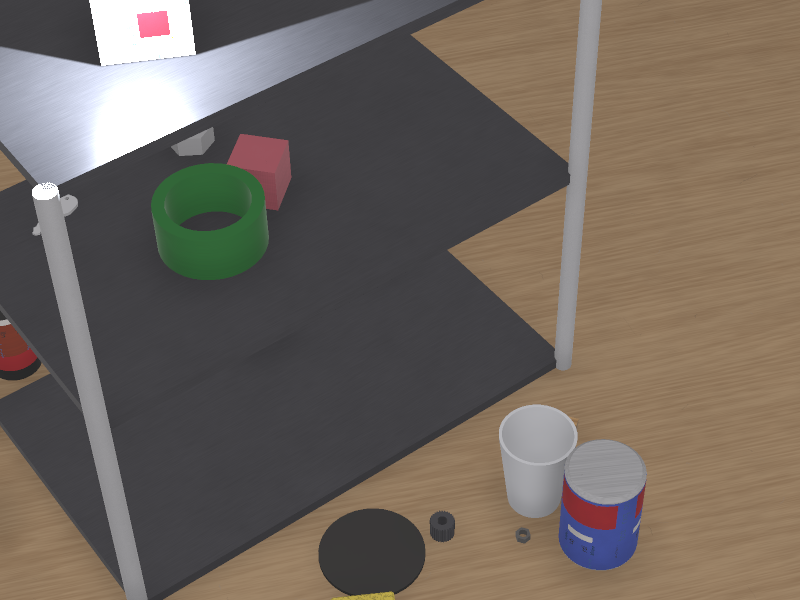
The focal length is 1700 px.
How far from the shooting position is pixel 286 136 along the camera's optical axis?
1610 millimetres

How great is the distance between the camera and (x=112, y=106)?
4.082 ft

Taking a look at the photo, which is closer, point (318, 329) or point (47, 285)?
point (47, 285)

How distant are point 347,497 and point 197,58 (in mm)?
532

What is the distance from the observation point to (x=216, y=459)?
166.7 centimetres

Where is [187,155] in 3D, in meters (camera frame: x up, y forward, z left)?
(0.135, 1.592, 0.199)

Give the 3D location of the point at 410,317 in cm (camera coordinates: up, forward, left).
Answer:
(-1.8, 179.5, -1.1)

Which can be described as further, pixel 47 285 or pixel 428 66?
pixel 428 66

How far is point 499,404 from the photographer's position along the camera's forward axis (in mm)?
1725

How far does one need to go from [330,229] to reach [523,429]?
275mm

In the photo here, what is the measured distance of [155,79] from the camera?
1.265 m

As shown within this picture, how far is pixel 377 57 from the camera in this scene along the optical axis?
1.691 meters

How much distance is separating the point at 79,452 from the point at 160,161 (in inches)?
12.11

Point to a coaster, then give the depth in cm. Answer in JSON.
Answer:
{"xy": [371, 552], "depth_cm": 159.7}

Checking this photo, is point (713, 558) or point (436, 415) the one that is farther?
point (436, 415)

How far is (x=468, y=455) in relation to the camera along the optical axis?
5.513ft

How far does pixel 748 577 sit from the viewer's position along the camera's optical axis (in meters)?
1.575

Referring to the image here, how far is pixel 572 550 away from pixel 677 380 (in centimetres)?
25.8
